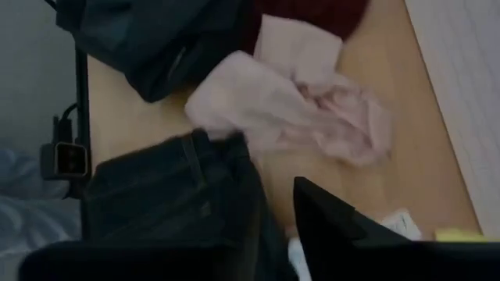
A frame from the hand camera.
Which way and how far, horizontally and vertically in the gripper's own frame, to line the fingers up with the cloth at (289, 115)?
right 1.4in; down 1.0in

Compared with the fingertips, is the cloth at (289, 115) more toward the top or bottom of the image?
top

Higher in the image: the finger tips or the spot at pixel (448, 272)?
the finger tips

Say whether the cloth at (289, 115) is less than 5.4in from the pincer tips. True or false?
false

